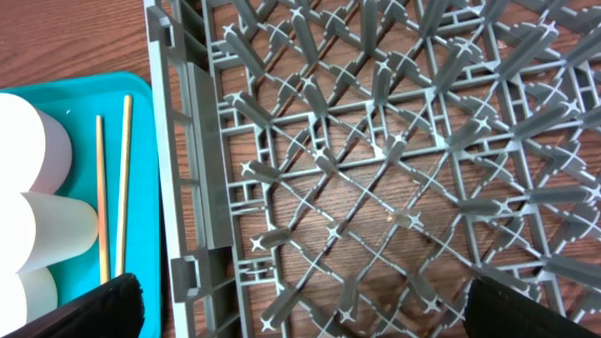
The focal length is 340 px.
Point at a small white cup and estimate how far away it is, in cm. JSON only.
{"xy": [34, 229], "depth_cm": 27.1}
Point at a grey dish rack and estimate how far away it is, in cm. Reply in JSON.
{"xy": [452, 33], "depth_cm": 30.1}
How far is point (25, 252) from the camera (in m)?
0.270
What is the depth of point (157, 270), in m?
0.327
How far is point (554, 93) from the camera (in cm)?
26.2
